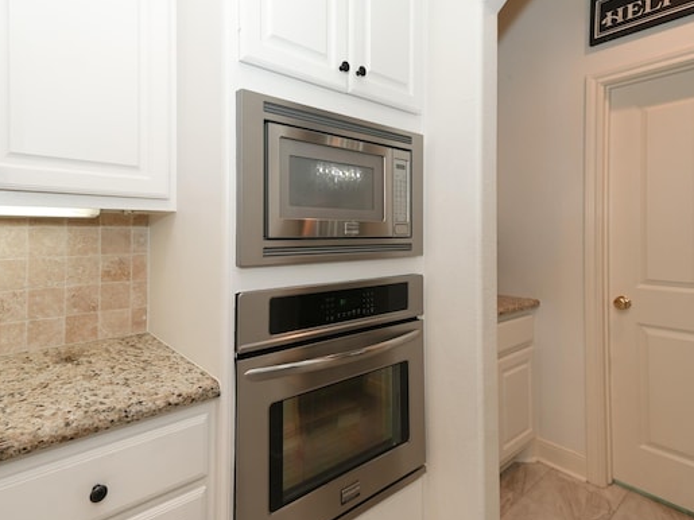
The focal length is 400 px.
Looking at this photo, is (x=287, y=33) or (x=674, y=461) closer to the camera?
(x=287, y=33)

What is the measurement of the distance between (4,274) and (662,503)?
9.44ft

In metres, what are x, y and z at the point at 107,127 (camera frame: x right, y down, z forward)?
(-0.64, -0.35, 1.01)

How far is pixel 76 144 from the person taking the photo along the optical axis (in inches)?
37.8

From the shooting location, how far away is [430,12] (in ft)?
4.71

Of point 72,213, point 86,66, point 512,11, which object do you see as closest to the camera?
point 86,66

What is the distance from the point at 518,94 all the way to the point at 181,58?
6.23 feet

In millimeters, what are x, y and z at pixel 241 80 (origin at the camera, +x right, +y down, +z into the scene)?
(-265, -449, 973)

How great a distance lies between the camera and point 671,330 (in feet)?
6.35

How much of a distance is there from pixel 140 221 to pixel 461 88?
1.21 meters

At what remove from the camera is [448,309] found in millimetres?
1403

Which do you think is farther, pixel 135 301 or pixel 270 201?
pixel 135 301

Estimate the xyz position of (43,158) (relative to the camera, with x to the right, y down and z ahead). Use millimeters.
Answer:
(-743, -249, 913)

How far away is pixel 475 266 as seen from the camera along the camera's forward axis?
51.8 inches

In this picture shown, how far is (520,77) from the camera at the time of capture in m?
2.31

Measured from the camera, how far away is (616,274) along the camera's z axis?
2066mm

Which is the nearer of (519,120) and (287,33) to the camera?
(287,33)

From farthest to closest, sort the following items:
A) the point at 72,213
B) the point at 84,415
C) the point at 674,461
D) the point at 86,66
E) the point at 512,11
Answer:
the point at 512,11
the point at 674,461
the point at 72,213
the point at 86,66
the point at 84,415

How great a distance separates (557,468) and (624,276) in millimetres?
1068

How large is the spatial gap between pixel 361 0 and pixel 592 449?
2.28 m

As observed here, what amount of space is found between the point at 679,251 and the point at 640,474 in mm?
1094

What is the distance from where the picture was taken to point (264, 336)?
39.8 inches

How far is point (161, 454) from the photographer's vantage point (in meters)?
0.90
